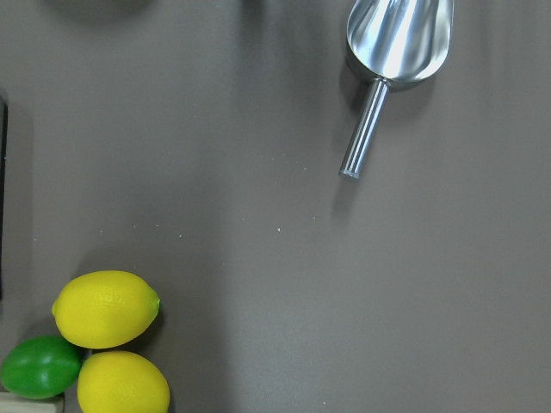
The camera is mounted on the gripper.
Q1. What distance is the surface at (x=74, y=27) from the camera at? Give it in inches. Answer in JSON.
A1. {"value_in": 15.6}

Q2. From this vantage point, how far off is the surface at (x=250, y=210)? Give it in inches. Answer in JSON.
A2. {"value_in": 15.5}

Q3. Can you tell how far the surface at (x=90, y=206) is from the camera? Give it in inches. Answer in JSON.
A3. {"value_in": 15.4}

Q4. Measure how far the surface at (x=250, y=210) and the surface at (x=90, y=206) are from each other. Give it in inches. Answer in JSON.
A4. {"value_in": 6.2}

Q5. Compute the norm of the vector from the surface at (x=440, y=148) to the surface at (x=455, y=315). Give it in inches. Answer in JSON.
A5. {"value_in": 6.6}

